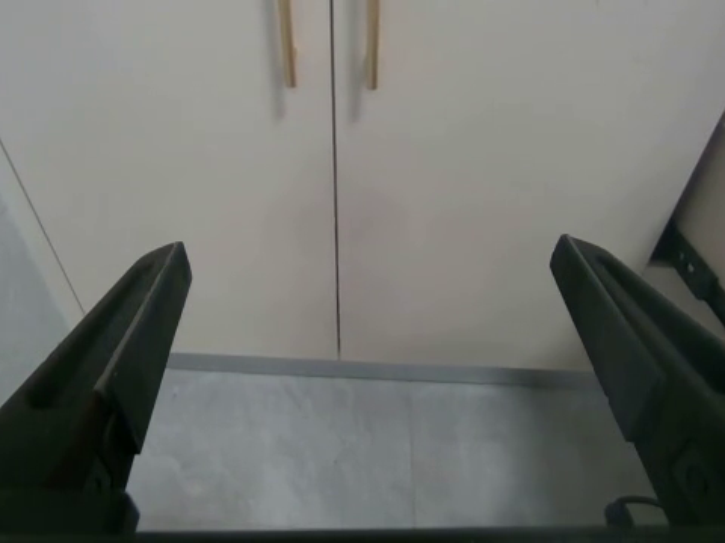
[INFO] camera range to the closed cabinet doors at pixel 461,166: 560 millimeters
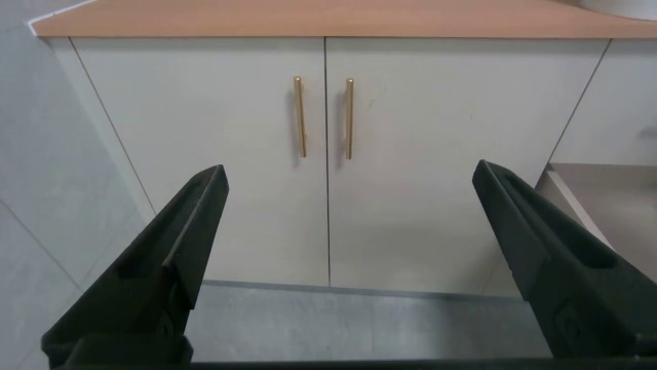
[INFO] camera range to the cabinet doors at pixel 333,162: 623 millimeters
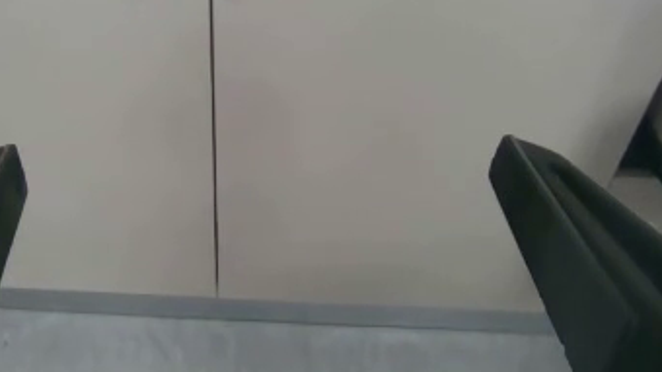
[INFO] camera range to the cabinet doors at pixel 224,28: 542 millimeters
